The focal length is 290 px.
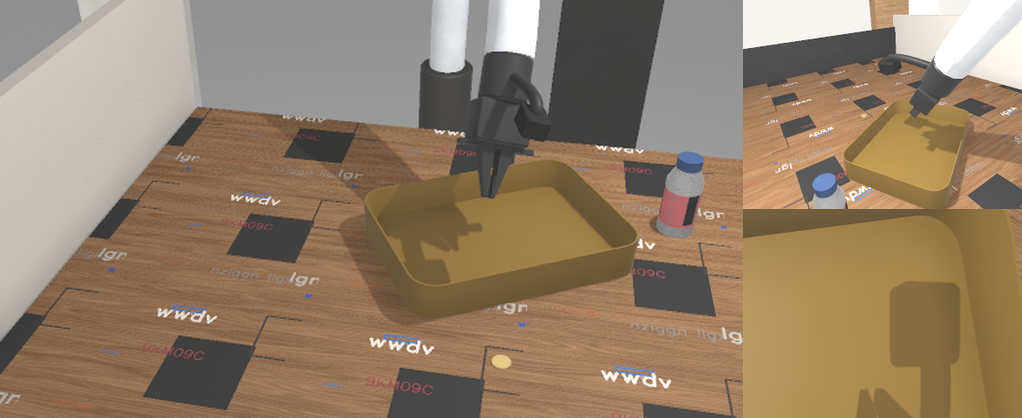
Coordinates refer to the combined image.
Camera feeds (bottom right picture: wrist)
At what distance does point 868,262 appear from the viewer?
0.632 ft

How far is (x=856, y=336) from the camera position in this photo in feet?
0.609

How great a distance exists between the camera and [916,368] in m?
0.201

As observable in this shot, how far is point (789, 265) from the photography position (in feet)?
0.567

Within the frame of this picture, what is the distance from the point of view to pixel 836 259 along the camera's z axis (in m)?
0.185
